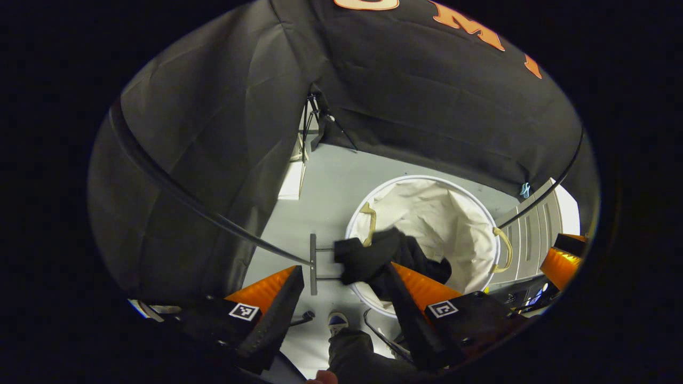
direct distance the surface at (351, 180)–the grey floor at pixel (331, 181) (mm) = 108
direct distance the surface at (207, 160)–the white round laundry hamper at pixel (443, 205) (mm) = 769
direct distance the surface at (308, 193)–the surface at (232, 95) (mm) = 642
direct distance the surface at (316, 312)–the surface at (272, 124) (mm) = 961
the grey floor at pixel (331, 181) range from camera (mm) = 902
